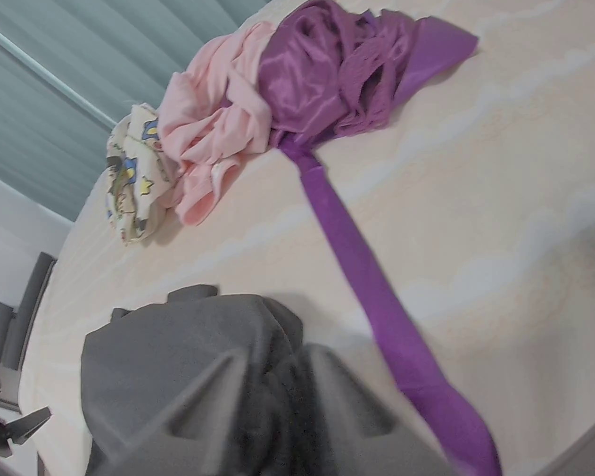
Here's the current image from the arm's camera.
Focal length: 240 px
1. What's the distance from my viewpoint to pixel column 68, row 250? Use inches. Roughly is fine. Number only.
33
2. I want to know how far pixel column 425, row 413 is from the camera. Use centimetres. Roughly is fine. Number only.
7
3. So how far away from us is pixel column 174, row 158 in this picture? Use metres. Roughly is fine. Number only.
0.22
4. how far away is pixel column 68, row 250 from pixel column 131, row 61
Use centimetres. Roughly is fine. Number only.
113
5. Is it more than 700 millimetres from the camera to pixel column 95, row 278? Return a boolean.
false
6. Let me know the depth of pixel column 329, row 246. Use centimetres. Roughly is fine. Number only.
13
